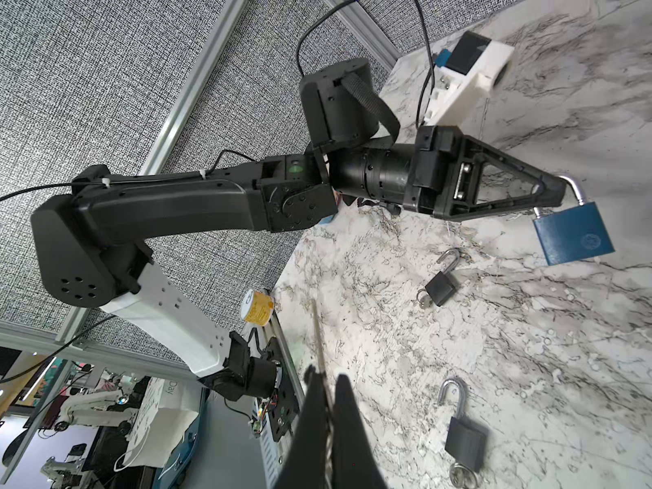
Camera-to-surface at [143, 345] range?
76.6 centimeters
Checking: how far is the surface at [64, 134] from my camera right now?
58.7 centimeters
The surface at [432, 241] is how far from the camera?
37.5 centimeters
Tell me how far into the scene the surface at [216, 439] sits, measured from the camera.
67.1 centimeters
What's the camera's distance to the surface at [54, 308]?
67.5 centimeters
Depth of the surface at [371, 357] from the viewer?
38.3 centimeters
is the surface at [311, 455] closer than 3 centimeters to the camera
No
